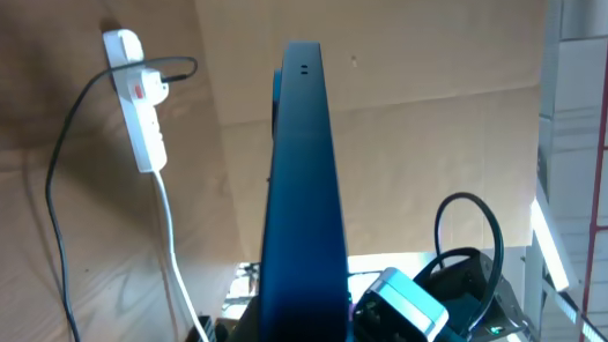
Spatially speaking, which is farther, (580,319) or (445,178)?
(580,319)

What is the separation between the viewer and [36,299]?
35.1cm

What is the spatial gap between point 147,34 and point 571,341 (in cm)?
413.4

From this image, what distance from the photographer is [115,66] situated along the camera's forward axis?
1.730 ft

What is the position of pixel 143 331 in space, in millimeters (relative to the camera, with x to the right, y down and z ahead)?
(-232, 232, 527)

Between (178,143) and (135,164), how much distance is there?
169 mm

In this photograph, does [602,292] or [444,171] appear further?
[602,292]

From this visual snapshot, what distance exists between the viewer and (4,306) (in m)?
0.316

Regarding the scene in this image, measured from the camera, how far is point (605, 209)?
2859mm

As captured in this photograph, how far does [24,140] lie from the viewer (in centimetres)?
36.3

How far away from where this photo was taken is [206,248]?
809 millimetres

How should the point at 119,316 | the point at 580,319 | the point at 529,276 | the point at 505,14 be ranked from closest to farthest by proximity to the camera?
the point at 119,316
the point at 505,14
the point at 580,319
the point at 529,276

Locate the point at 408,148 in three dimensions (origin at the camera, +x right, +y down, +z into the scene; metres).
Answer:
(0.256, -0.055, 0.933)

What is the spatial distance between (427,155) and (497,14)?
33.7cm

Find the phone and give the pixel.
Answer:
[303,208]

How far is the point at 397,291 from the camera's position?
8.10 inches

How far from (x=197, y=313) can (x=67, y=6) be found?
0.552m

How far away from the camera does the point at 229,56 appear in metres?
0.931
